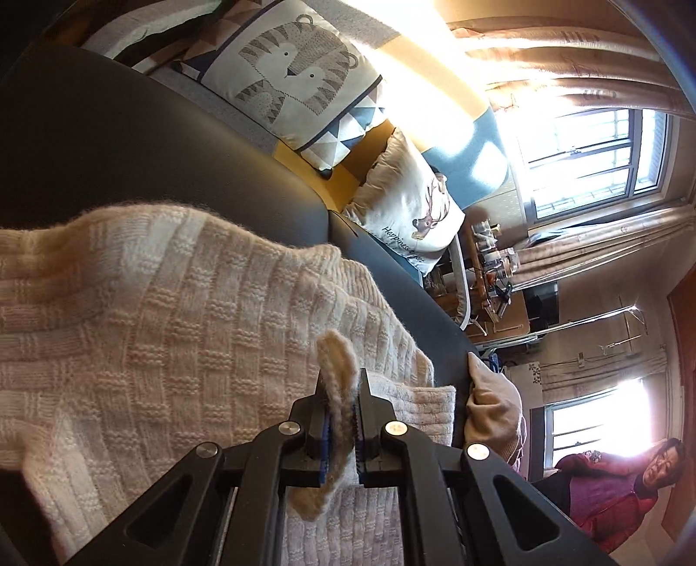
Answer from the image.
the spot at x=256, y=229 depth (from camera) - 224 millimeters
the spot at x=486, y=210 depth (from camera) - 1345 millimeters
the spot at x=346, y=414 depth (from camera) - 97 millimeters
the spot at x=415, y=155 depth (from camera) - 682 millimeters
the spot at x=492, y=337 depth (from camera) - 2105 millimeters
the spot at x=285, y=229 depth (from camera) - 252 millimeters
